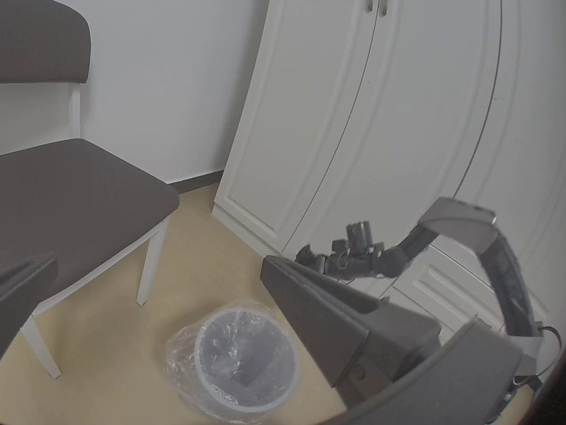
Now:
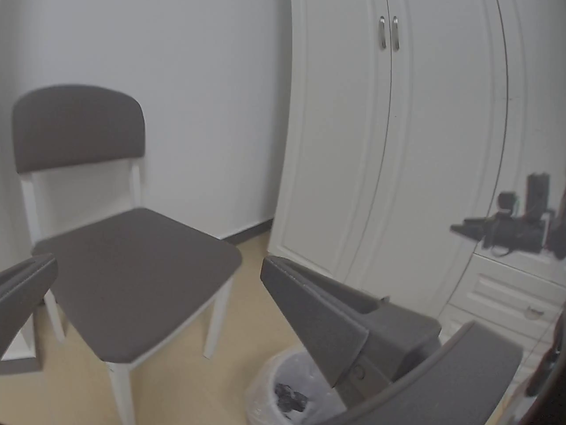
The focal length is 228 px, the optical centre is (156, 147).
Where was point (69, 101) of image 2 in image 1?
[1, 6]
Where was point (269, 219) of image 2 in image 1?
[220, 170]
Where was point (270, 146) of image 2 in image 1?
[230, 96]
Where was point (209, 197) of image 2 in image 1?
[159, 138]
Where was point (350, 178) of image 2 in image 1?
[308, 138]
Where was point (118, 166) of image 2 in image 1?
[57, 90]
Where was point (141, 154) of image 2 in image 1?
[84, 79]
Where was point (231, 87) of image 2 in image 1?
[197, 23]
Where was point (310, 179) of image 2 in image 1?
[266, 133]
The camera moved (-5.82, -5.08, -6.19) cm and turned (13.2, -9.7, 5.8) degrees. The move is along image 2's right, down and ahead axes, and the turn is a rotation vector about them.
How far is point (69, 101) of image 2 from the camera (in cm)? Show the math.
In image 1: (1, 6)
Lens distortion: too large to triangulate
Depth ~ 54.0 cm
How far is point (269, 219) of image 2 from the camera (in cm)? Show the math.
In image 1: (220, 170)
Lens distortion: too large to triangulate
Depth ~ 131.6 cm
